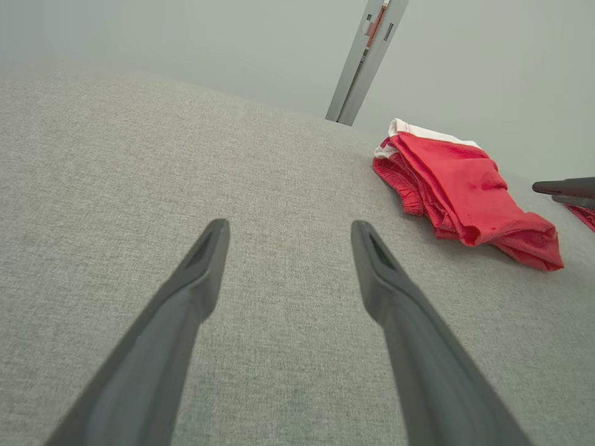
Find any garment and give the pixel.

[460, 192]

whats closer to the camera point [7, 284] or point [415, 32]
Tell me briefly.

It looks like point [7, 284] is nearer.

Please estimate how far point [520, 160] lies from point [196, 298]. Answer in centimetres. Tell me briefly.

About 106.1 centimetres, straight-line.

